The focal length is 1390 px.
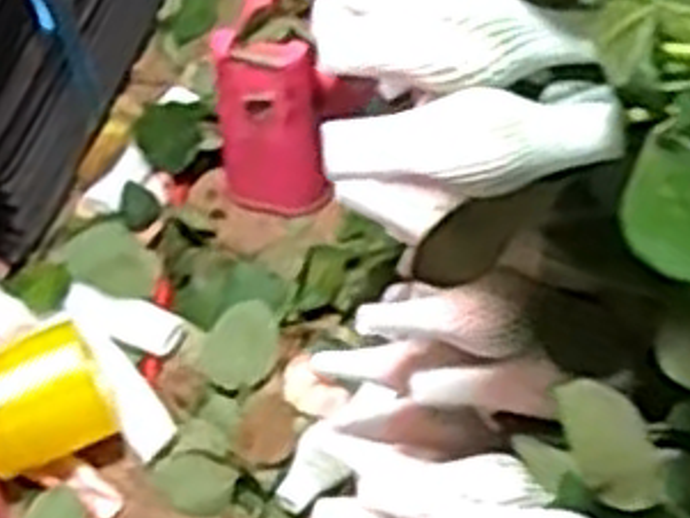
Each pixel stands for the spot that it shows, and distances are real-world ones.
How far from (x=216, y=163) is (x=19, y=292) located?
129 millimetres

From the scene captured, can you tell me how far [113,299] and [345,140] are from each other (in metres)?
0.338

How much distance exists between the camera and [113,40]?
795mm

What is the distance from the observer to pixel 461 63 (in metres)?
0.408

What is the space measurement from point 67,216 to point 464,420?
293 millimetres

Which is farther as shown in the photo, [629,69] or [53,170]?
[53,170]

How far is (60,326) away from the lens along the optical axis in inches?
26.41

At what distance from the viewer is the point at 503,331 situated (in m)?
0.501

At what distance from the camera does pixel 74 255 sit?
0.749m

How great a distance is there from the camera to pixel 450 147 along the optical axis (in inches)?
15.89

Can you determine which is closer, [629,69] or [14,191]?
[629,69]

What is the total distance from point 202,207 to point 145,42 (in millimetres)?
126

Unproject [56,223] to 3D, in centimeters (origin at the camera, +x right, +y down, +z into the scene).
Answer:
(-15.6, -1.9, 76.4)

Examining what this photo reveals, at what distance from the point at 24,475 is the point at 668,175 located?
407 millimetres

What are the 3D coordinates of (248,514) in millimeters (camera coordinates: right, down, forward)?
(-45, 121, 663)

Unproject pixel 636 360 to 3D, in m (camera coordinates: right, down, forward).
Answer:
(0.107, 0.037, 0.505)

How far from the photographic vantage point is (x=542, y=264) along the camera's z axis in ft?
1.641

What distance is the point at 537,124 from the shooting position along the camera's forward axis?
0.402 m

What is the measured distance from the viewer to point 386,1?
1.426 feet

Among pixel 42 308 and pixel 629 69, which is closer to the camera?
pixel 629 69

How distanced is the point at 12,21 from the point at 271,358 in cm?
20.6
